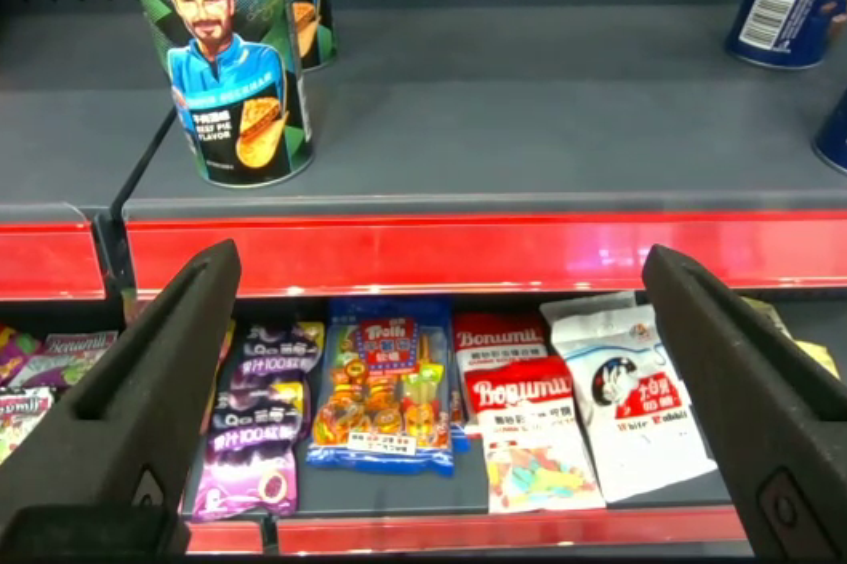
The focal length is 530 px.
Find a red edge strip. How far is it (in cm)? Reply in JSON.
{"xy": [13, 260], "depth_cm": 27.2}
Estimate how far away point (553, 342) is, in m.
0.649
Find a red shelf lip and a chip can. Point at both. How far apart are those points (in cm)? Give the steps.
Red shelf lip: pixel (817, 249), depth ≈ 26.6 cm
Chip can: pixel (223, 34), depth ≈ 22.2 cm
Offset across the image ≈ 30.1 cm
Depth offset = 26.6 - 22.2 = 4.4 cm
Straight-line distance = √(offset across the image² + depth offset²) = √(30.1² + 4.4²) = 30.4 cm
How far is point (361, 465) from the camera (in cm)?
57.8
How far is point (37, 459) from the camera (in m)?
0.073
